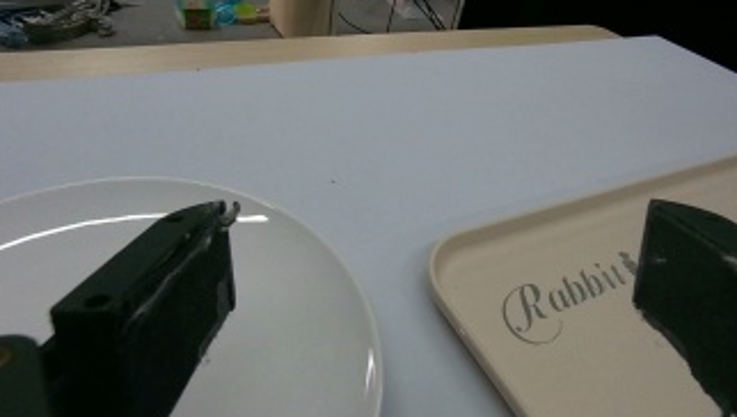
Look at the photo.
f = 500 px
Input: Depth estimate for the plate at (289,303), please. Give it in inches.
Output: 8.9 inches
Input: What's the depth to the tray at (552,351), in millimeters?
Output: 222 millimeters
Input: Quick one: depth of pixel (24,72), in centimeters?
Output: 46.2 centimeters
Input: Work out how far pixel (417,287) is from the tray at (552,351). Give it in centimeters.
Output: 6.8 centimeters
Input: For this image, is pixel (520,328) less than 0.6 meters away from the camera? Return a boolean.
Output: true
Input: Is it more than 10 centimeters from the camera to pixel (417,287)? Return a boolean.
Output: true
